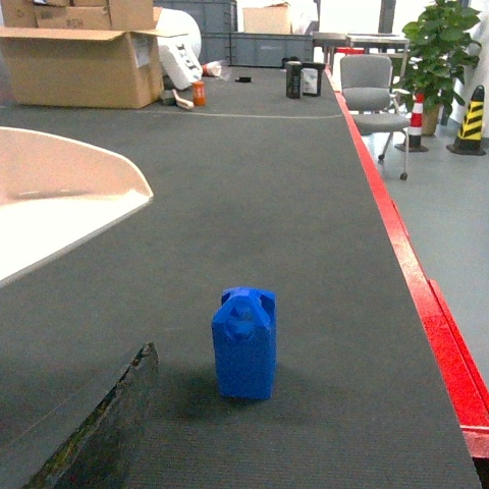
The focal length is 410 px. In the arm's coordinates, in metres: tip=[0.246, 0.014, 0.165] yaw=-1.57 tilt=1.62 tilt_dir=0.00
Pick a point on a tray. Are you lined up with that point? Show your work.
Tray: pixel (25, 195)
Where the gripper would land if it went straight down: below the picture
Offset right in the picture: about -0.246 m
Offset up in the picture: about 0.257 m
Picture right, in the arm's axes = (cos(yaw), sin(yaw)) = (cos(-1.57), sin(-1.57)) = (0.001, -1.000)
Picture up, in the arm's axes = (-sin(yaw), cos(yaw)) = (1.000, 0.001)
Move = offset right * picture right + offset up * picture up = -0.246 * (0.001, -1.000) + 0.257 * (1.000, 0.001) = (0.257, 0.246) m
Goal = tip + move = (0.246, 0.014) + (0.257, 0.246) = (0.503, 0.260) m
Length of the move = sqrt(0.257^2 + 0.246^2) = 0.356 m
Lined up (within 0.02 m)? 0.356 >= 0.02, so no
